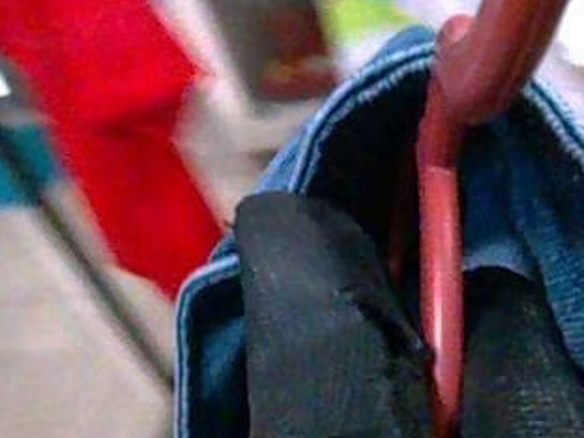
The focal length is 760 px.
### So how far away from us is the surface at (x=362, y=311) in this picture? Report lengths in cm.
About 6.8 cm from the camera.

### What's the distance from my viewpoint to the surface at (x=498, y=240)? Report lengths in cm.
It's roughly 9.2 cm from the lens.

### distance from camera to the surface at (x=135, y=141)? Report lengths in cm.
Roughly 64.4 cm.

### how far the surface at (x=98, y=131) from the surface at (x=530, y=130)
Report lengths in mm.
Best guess: 577 mm.

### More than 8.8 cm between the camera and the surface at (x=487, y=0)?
no

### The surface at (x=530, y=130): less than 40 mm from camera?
no

